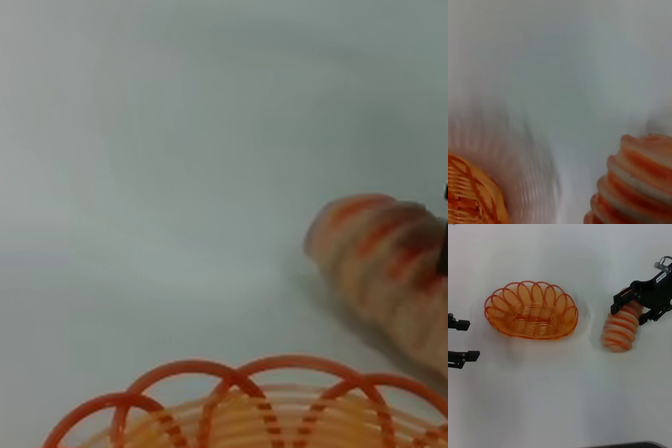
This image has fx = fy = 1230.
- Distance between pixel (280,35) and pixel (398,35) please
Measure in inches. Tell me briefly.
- roughly 3 inches
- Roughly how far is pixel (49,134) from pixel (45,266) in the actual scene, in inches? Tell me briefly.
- Estimated: 4 inches.
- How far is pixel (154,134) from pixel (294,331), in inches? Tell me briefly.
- 7 inches
